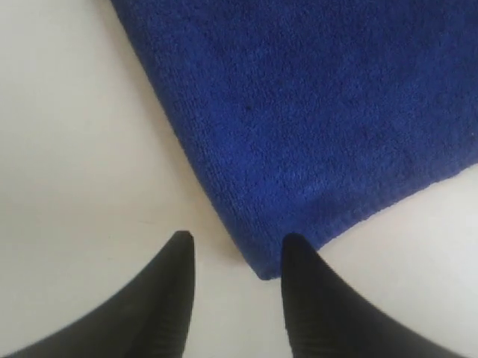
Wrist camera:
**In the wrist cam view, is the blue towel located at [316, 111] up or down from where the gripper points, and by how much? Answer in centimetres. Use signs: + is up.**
+3.9

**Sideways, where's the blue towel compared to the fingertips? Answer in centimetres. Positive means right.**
+3.3

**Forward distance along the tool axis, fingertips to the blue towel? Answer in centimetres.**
4.9

